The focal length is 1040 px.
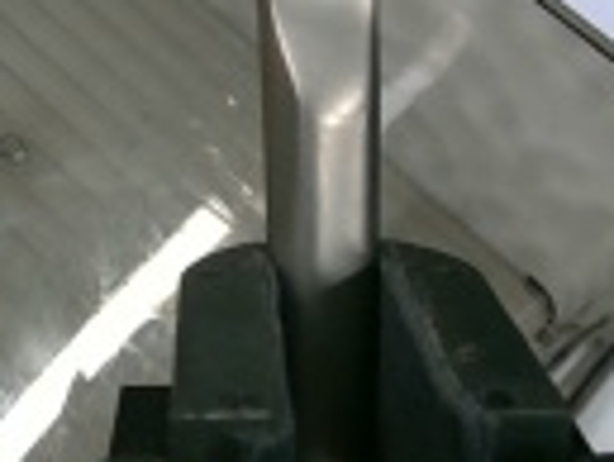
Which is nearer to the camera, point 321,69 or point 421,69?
point 321,69

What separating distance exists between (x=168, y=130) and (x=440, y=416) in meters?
0.201

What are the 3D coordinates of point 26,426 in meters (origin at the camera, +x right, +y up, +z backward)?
(-0.063, -0.043, -0.225)

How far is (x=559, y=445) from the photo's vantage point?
74 millimetres

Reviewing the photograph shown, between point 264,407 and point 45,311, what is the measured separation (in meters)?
0.175

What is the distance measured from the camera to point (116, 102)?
269 millimetres

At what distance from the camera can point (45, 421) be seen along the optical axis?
0.226 meters

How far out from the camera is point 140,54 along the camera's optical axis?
0.278m

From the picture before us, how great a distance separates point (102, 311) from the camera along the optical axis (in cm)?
24.2

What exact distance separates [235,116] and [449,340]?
0.200m

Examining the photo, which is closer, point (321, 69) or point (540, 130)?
point (321, 69)

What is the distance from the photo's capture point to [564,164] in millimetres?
244

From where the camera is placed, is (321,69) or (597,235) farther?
(597,235)

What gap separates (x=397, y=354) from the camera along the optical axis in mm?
88

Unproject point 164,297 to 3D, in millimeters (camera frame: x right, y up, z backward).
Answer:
(-35, -16, -247)

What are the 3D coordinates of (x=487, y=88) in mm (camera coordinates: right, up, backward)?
(41, 33, -244)

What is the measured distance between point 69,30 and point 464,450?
0.744 ft

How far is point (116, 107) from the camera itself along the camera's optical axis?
0.882 feet

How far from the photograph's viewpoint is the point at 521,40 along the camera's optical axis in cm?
22.8

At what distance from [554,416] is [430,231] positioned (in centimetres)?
20.3
